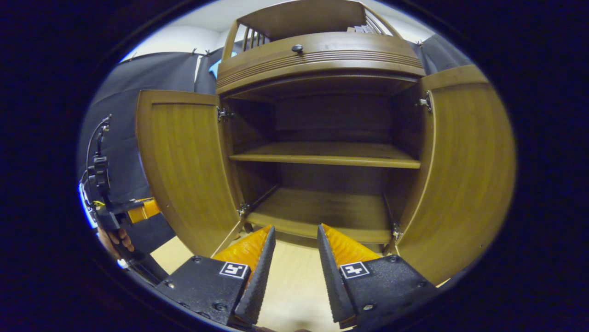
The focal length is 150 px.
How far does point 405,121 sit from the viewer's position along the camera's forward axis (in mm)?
324

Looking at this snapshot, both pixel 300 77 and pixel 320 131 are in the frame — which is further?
pixel 320 131

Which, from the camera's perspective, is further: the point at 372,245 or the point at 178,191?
the point at 372,245

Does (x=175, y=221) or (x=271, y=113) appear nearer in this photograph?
(x=175, y=221)

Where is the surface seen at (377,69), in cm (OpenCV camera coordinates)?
(16.8, -23.0, 19.9)

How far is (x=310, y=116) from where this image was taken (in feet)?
1.854

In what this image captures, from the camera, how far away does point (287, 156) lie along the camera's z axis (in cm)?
36.7

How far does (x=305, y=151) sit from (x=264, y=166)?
0.949 ft

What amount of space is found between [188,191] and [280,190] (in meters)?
0.500

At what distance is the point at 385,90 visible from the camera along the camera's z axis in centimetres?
33.0

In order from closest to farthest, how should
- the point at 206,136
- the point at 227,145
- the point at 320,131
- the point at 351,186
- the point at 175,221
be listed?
the point at 175,221 < the point at 206,136 < the point at 227,145 < the point at 320,131 < the point at 351,186

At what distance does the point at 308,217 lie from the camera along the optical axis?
0.533 metres

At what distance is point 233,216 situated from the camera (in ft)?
1.532

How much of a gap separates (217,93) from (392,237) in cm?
72.6

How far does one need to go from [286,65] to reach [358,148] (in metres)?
0.323

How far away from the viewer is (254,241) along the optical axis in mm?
107

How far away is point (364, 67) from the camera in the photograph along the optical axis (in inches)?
8.07

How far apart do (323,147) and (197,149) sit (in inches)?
14.09

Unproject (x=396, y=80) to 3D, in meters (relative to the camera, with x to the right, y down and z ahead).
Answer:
(0.214, -0.215, 0.200)

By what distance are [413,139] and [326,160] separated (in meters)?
0.246

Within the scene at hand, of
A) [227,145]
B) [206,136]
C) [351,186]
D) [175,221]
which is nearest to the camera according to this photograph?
[175,221]

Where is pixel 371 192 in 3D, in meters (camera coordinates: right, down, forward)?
(0.371, 0.126, 0.644)

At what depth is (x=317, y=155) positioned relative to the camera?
35.6 centimetres
